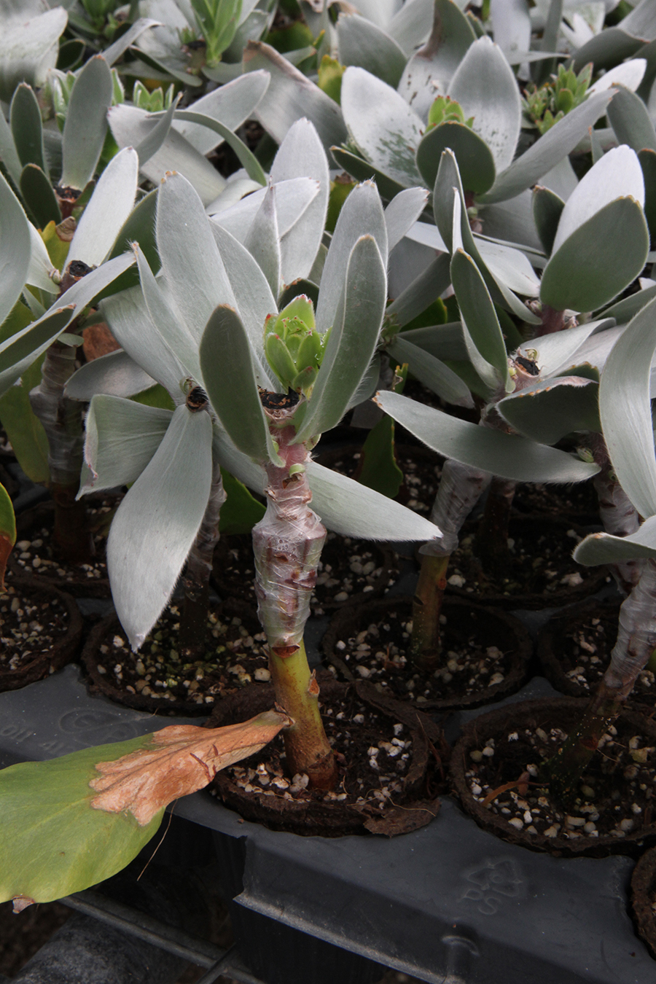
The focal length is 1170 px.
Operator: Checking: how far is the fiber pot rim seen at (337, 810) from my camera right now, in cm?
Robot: Looks like 28.7cm.
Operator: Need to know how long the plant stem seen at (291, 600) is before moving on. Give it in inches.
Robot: It's about 3.3in long.
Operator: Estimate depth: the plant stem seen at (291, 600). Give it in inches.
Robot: Roughly 10.2in.
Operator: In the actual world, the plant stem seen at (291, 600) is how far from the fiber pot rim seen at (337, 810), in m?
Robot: They're about 0.062m apart.
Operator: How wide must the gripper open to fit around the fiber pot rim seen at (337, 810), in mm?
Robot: It measures about 54mm.
